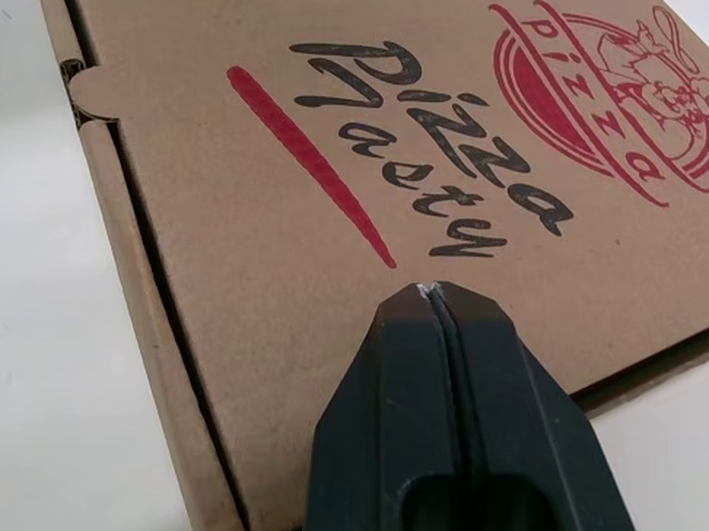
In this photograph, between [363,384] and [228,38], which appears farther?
[228,38]

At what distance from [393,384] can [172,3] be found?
11.0cm

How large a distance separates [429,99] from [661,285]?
0.066 m

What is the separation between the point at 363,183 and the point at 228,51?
0.046m

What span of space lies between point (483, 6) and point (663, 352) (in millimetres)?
105

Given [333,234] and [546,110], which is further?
[546,110]

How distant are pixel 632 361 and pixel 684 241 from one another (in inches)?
1.51

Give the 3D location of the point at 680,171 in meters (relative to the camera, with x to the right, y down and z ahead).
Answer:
(0.082, -0.024, 0.137)

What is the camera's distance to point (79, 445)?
11.7cm

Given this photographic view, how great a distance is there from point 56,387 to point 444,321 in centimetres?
8.6

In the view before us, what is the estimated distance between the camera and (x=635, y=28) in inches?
6.60

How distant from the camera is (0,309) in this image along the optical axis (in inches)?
5.05

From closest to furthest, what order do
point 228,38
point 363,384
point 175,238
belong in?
point 363,384 → point 175,238 → point 228,38

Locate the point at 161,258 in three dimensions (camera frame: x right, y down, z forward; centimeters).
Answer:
(-3.3, -0.1, 10.1)

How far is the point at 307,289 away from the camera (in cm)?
10.2

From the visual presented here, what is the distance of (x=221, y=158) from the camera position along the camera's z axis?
0.373 feet

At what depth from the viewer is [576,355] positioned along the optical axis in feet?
0.343

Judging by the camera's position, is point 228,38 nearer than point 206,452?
No

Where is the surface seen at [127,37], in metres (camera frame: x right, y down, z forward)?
(-0.050, -0.050, 0.126)

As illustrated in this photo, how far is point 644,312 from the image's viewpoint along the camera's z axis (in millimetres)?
112

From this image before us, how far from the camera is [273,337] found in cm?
9.6

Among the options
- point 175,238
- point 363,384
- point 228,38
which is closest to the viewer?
point 363,384

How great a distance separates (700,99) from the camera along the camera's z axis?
0.511 feet
